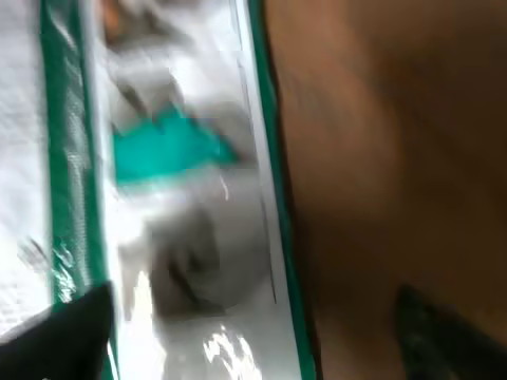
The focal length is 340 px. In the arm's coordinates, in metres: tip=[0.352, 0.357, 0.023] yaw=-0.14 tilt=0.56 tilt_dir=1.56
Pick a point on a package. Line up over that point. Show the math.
Package: pixel (107, 179)
Where the gripper would land: (256, 296)
Offset right in the image: about -0.055 m
Offset up in the image: about 0.042 m
Image right, in the arm's axes = (cos(yaw), sin(yaw)) = (cos(-0.14), sin(-0.14)) = (0.990, -0.140)
Image up, in the arm's axes = (-sin(yaw), cos(yaw)) = (0.140, 0.990)
Move = offset right * image right + offset up * image up = -0.055 * (0.990, -0.140) + 0.042 * (0.140, 0.990) = (-0.049, 0.049) m
New position = tip + move = (0.352, 0.357) + (-0.049, 0.049) = (0.303, 0.406) m
Length of the move = sqrt((-0.049)^2 + 0.049^2) = 0.069 m
Lined up to begin with (within 0.02 m)? 0.069 >= 0.02, so no
